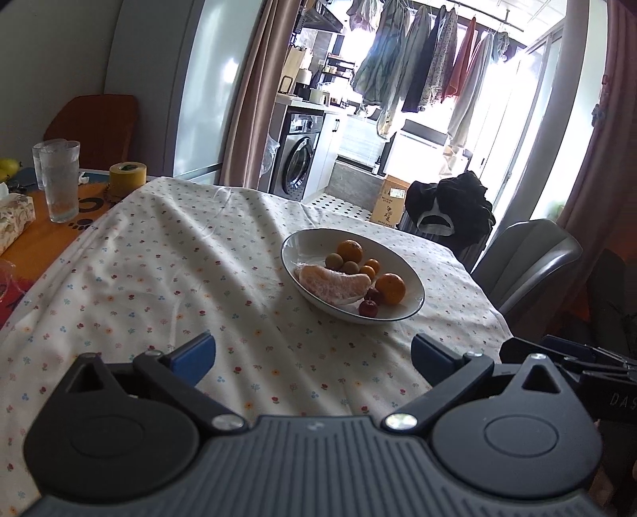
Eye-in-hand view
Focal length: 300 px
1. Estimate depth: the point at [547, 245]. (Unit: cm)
85.3
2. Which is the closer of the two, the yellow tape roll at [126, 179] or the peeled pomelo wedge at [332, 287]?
peeled pomelo wedge
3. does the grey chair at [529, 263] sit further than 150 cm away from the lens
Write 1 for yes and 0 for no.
0
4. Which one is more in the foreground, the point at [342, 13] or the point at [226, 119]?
point at [226, 119]
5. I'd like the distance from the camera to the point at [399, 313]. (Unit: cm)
36.6
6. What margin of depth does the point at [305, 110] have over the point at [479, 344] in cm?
137.4
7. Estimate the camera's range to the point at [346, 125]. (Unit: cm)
269.5
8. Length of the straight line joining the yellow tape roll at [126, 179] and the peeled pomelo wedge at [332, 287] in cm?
43.1
